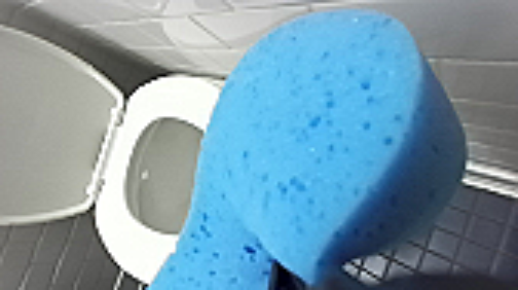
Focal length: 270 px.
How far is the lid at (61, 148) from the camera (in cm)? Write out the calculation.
Physical size ≈ 35.0 cm
Edges: (61, 50), (61, 217)
Apparent size = 217 − 50 = 167 px
Distance = focal length × physical size / apparent size = 270 × 35.0 / 167 = 56.6 cm
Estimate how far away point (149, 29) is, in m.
0.436
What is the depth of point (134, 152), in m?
0.585
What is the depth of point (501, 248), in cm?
50.6
